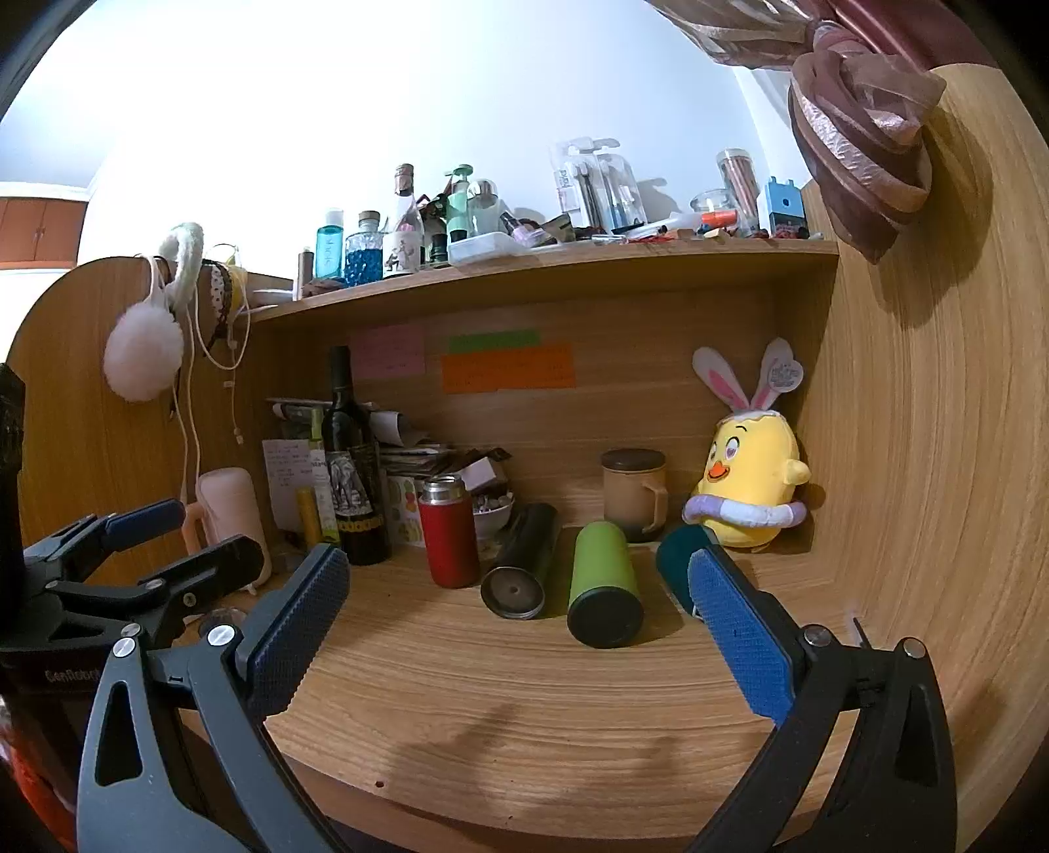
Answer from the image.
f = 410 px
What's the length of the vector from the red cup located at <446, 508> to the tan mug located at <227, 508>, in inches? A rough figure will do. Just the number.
11
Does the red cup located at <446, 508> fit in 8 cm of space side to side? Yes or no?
Yes.
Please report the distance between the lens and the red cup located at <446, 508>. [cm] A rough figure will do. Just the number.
43
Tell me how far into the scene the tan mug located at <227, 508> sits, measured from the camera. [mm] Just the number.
397
